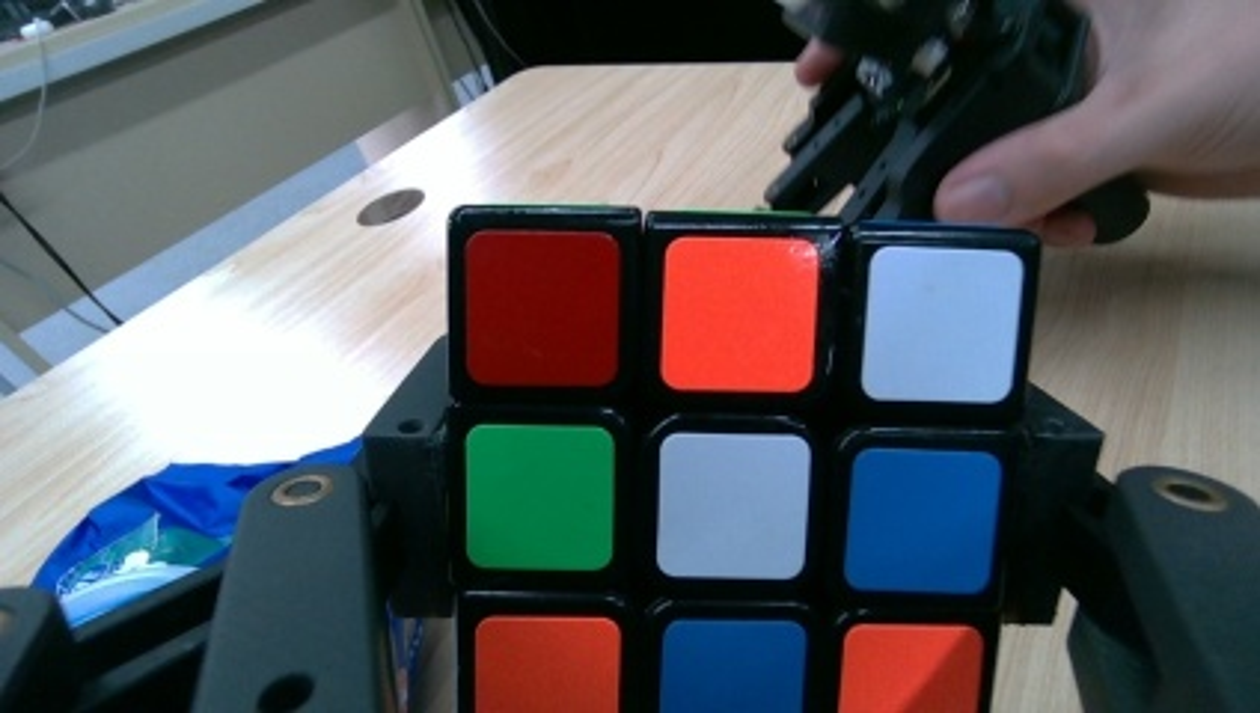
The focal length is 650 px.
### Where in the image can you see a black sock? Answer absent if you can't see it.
absent

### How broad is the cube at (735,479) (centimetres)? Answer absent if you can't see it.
1.6

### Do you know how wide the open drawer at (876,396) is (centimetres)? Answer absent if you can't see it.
absent

